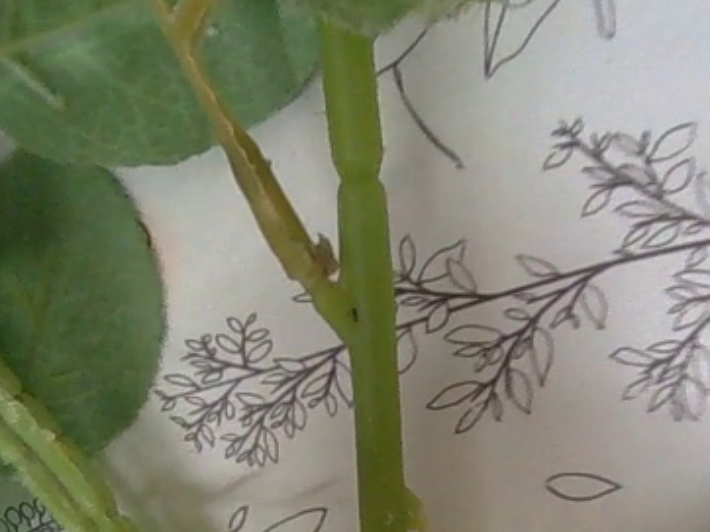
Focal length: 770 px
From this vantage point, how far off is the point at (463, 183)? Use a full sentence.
In this image, the depth of the point at (463, 183) is roughly 8.4 cm.
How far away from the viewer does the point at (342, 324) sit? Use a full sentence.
Judging by eye, the point at (342, 324) is 8.3 cm from the camera.
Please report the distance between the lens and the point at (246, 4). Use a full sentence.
Judging by eye, the point at (246, 4) is 8.1 cm from the camera.
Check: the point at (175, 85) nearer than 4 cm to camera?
No
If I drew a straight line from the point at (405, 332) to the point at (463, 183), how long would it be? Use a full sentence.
The straight-line distance between the point at (405, 332) and the point at (463, 183) is 1.8 cm.
